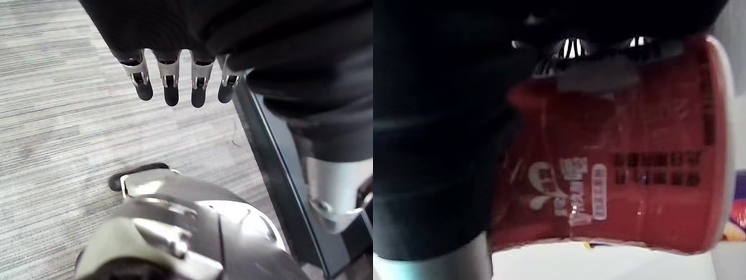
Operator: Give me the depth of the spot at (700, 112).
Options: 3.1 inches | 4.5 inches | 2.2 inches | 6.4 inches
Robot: 3.1 inches
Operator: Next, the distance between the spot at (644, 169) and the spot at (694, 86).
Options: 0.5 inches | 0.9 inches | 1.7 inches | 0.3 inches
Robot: 0.9 inches
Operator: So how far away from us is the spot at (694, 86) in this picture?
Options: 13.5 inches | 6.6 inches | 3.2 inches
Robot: 3.2 inches
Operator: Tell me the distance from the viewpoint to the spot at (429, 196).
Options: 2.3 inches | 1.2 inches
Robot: 2.3 inches
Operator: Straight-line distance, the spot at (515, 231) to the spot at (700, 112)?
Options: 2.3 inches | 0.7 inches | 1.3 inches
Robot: 2.3 inches
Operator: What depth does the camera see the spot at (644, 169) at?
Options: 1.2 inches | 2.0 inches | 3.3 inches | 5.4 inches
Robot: 3.3 inches
